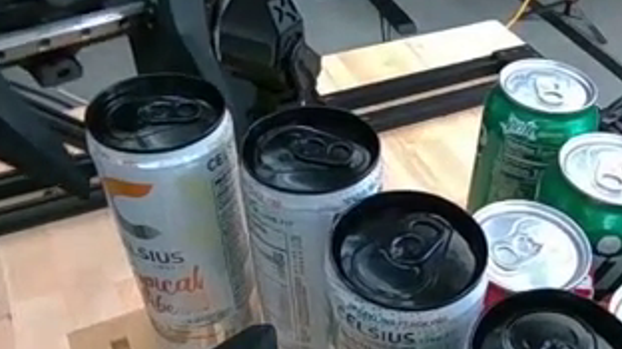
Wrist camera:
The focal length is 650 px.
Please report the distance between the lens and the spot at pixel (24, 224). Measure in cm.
Roughly 69 cm from the viewpoint.
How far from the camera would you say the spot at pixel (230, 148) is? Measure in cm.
Close to 28 cm.
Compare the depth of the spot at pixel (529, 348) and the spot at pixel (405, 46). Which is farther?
The spot at pixel (405, 46) is deeper.
